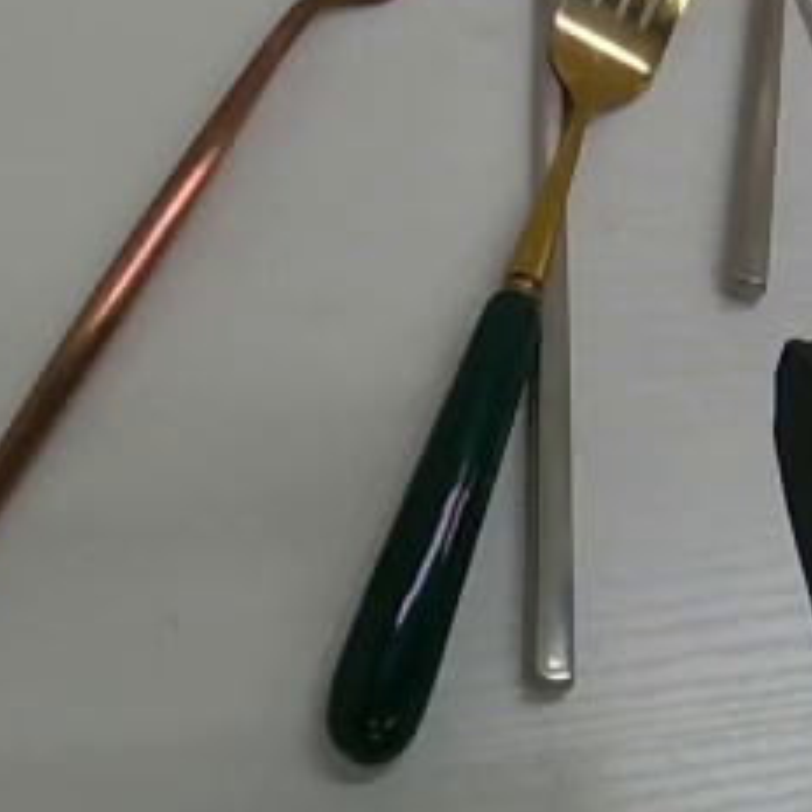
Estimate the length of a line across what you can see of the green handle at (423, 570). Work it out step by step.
Physical size ≈ 8.4 cm
Opposite edges: (355, 761), (522, 293)
Size in pixels = √((522 - 355)² + (761 - 293)²) = 497 px
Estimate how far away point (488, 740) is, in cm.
21.3
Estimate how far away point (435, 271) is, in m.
0.261
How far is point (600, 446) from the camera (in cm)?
24.1
